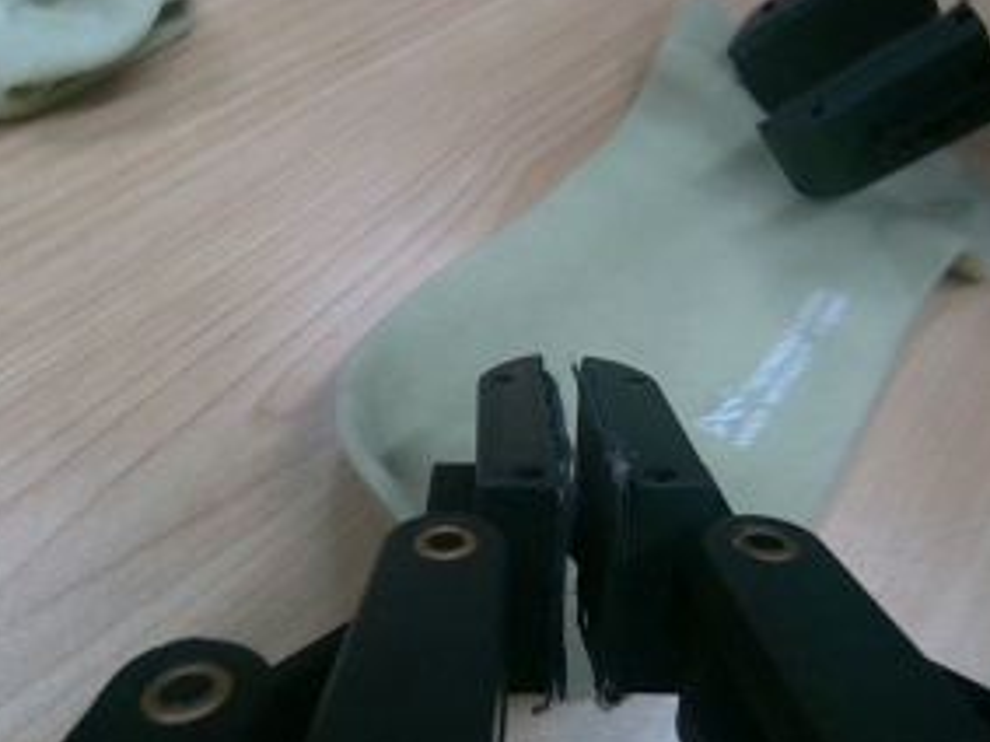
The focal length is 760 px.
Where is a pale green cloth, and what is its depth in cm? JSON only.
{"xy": [715, 281], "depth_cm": 15.7}
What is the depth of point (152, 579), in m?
0.110
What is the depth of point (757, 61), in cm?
16.9
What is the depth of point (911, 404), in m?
0.153
